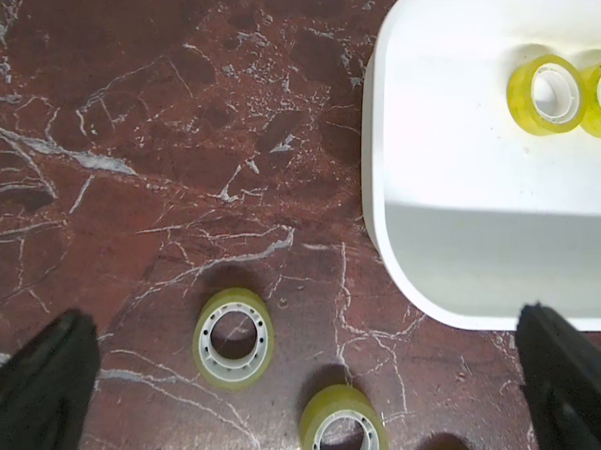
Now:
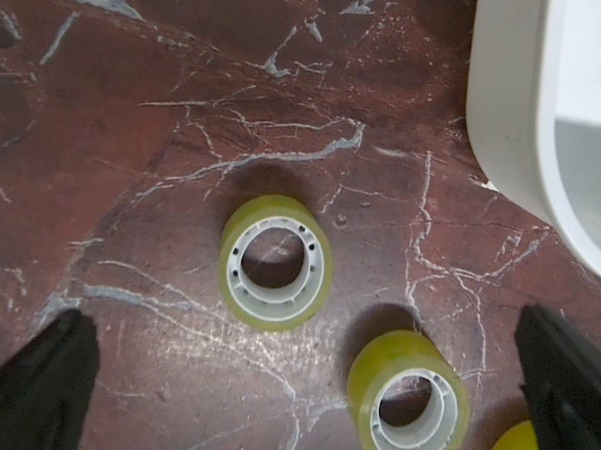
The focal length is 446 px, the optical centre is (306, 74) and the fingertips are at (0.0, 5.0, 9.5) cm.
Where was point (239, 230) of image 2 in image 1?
[206, 315]
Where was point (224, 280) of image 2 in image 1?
[198, 355]
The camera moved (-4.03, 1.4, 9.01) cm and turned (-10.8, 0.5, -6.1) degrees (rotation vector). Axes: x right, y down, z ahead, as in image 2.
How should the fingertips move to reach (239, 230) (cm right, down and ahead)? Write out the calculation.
Match in image 1: (206, 315)
Lens distortion: small
Corrected for the turn = (206, 315) rotated by (10.8, -0.5, 6.1) degrees = (191, 205)
Parallax in x = 191 - 239 = -48 px
Pixels from centre = 191 - 306 = -115 px
Depth = (focal length * move right - pixels from centre * move ahead) / parallax = (446 * (-4.03) - (-115) * 9.01) / (-48) = (-1797.38 - (-1036.15)) / (-48) = -761.23 / (-48) = 15.9 cm
Right of the camera: about -2.4 cm
Down from the camera: about 5.2 cm
Offset = (right, down, depth) - fingertips = (-2.4, 5.2, 15.9) - (0.0, 5.0, 9.5) = (-2.4, 0.2, 6.4) cm
Would closing now pinch that exact spot? no
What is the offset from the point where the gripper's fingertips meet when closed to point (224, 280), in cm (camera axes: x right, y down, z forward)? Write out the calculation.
Match in image 1: (198, 355)
Lens distortion: small, but non-square pixels can throw off triangulation
Depth by eye: about 15.8 cm
Right of the camera: about -2.9 cm
Down from the camera: about 6.9 cm
Offset = (right, down, depth) - fingertips = (-2.9, 6.9, 15.8) - (0.0, 5.0, 9.5) = (-2.9, 1.9, 6.3) cm
Would closing now pinch that exact spot? no
